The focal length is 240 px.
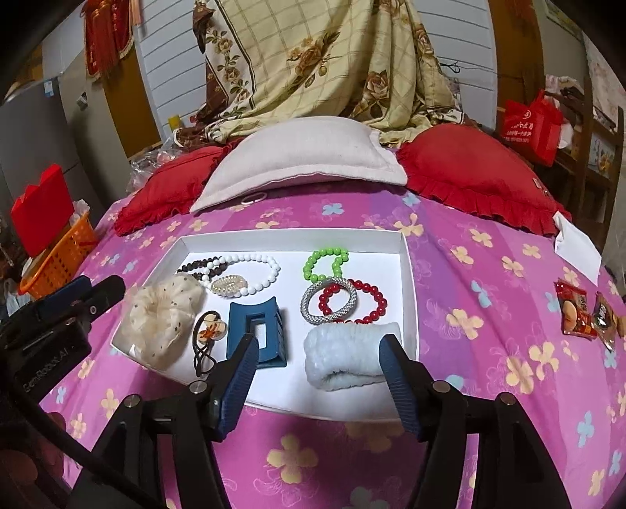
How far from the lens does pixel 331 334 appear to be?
17.9 centimetres

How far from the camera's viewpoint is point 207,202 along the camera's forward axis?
43.7 centimetres

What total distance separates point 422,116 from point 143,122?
1.426 m

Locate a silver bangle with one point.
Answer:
(313,303)

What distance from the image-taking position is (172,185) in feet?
1.574

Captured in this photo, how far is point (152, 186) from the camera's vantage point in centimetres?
49.5

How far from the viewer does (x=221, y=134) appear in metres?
0.762

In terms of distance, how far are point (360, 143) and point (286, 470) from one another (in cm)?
47.6

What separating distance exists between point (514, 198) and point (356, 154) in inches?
11.46

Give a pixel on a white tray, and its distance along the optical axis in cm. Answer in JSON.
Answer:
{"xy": [406, 274], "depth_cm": 24.1}

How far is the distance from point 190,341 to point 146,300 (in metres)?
0.082

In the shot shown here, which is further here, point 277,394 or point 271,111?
point 271,111

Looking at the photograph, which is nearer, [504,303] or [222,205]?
[504,303]

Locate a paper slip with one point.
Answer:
(575,243)

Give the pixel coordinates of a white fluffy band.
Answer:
(348, 356)

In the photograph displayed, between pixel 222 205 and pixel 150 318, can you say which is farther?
pixel 222 205

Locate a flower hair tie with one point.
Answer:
[209, 333]

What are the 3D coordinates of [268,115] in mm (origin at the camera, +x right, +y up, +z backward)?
(-179, 619, -756)

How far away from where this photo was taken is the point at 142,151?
101.7 cm

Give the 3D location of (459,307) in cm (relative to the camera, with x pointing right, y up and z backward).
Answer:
(15.3, -3.1, -22.1)

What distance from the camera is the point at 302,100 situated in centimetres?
70.4

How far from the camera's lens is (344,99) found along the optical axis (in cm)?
70.0

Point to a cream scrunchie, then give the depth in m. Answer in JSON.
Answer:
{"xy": [160, 317], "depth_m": 0.234}
